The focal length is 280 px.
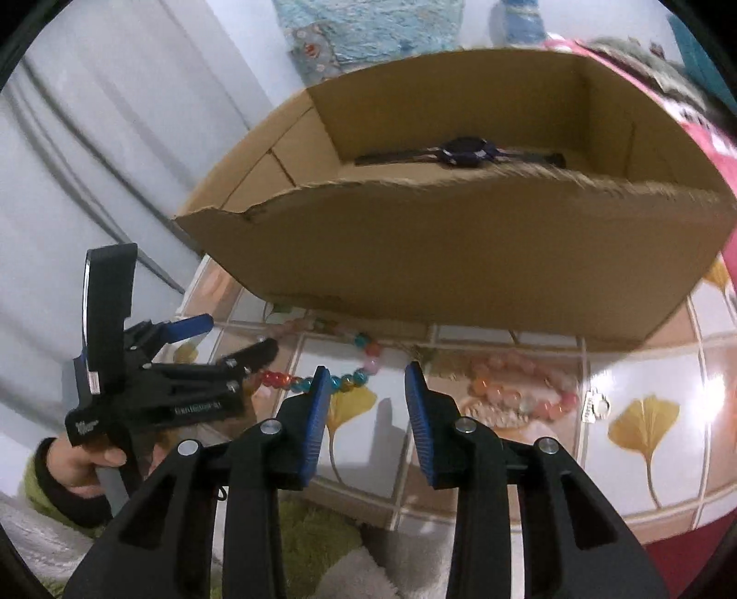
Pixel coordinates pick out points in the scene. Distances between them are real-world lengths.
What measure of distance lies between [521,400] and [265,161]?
0.299m

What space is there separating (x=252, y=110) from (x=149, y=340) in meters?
1.759

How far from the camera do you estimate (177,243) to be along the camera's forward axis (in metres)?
1.189

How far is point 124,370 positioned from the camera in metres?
0.137

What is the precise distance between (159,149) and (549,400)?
158.5 centimetres

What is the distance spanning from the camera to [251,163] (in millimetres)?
235

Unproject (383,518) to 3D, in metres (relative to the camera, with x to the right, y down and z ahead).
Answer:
(0.011, 0.128, 0.135)

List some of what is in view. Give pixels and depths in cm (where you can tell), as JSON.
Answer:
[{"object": "dark watch", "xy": [465, 154], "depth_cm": 24.8}, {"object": "small pale tag", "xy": [594, 407], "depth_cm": 11.7}, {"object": "strand", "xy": [372, 350]}, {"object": "open cardboard box", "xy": [460, 257]}]

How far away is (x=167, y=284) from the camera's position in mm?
1164

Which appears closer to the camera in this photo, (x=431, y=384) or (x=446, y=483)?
(x=446, y=483)

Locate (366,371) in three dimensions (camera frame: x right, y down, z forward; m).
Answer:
(0.001, 0.045, 0.189)

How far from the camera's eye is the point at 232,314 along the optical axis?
272 mm

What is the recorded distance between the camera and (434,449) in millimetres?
73

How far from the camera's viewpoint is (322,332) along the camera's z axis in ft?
0.721

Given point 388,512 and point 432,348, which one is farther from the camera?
point 432,348

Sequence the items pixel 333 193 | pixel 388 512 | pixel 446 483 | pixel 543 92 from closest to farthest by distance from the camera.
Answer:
1. pixel 446 483
2. pixel 333 193
3. pixel 388 512
4. pixel 543 92

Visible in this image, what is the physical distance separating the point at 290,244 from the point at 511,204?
120 millimetres

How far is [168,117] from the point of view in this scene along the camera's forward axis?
927 mm
